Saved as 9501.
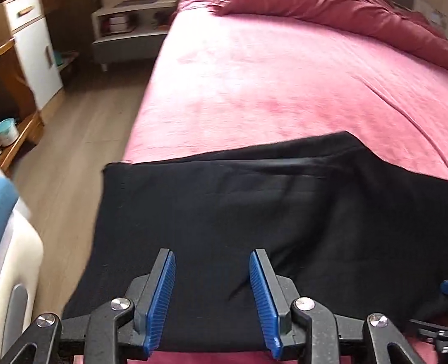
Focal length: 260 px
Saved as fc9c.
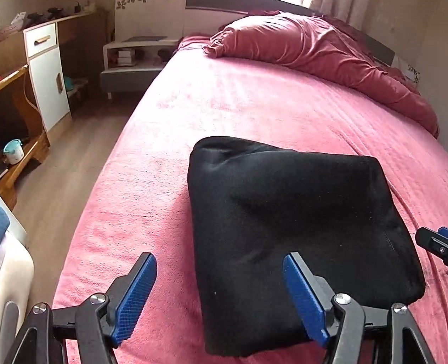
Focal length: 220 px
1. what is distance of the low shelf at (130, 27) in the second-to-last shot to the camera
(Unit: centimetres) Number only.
128.9
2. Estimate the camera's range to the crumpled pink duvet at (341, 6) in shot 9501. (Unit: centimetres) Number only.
81.1
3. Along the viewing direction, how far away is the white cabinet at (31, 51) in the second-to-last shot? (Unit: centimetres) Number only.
82.4
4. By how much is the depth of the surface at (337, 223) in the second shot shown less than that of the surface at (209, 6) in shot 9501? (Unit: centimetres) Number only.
74.6
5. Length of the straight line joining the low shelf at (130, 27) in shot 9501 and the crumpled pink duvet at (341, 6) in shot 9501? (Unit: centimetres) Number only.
119.3
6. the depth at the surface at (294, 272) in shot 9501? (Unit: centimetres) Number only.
21.3
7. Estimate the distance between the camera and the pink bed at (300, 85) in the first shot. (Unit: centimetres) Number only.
45.1
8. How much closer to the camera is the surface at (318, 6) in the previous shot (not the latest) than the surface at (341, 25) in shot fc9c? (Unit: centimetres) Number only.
35.0
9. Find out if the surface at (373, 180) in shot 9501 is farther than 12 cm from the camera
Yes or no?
yes
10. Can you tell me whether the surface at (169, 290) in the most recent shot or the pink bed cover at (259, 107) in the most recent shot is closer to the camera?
surface at (169, 290) in the most recent shot
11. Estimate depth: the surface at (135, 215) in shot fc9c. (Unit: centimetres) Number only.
23.9
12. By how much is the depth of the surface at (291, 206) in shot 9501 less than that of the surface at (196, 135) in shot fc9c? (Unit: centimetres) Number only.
10.8
